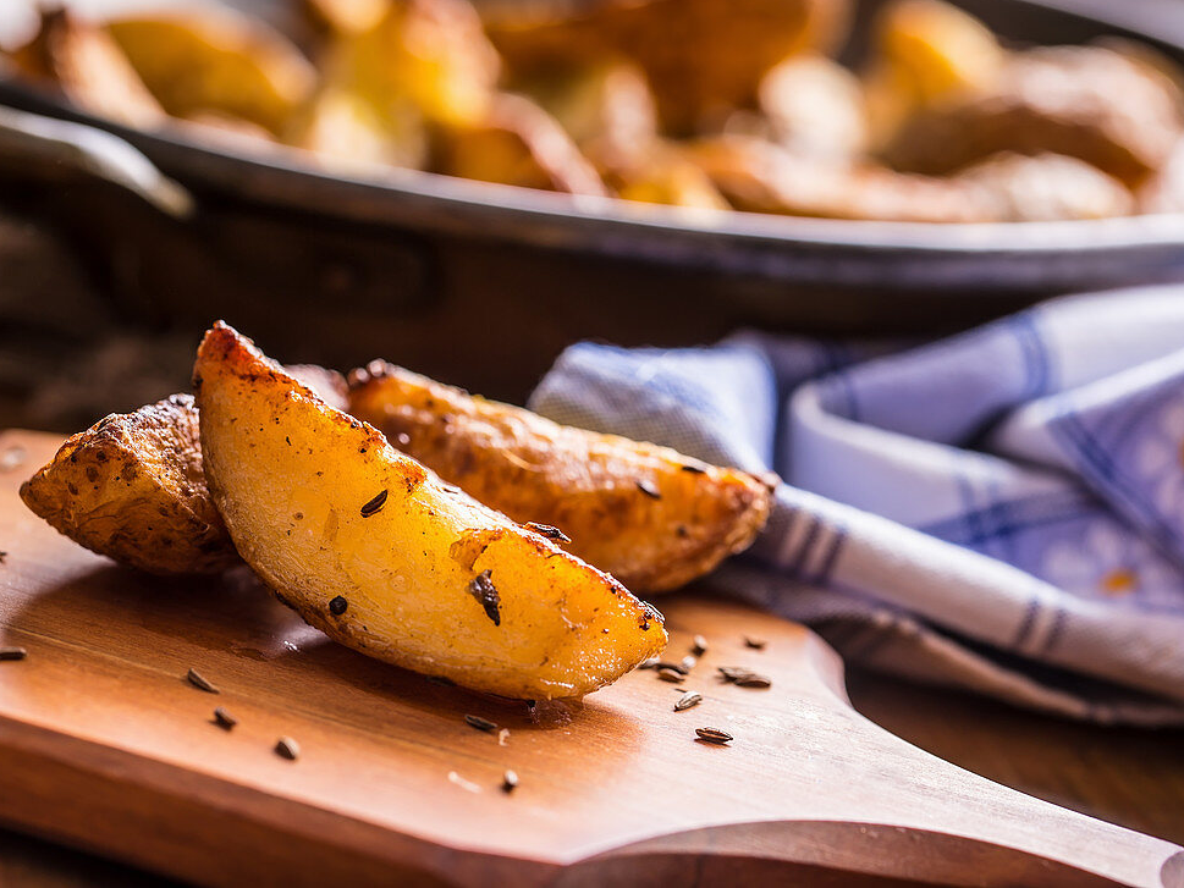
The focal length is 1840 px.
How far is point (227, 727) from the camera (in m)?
0.263
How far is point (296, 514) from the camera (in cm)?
28.2
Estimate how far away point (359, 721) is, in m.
0.272
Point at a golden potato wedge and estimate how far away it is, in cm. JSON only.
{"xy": [400, 545], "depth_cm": 28.0}
